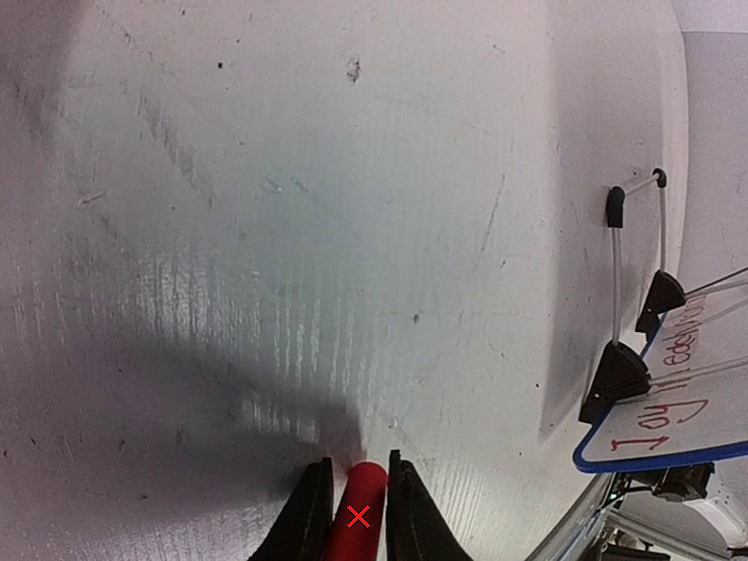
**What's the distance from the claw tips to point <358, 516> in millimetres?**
14 mm.

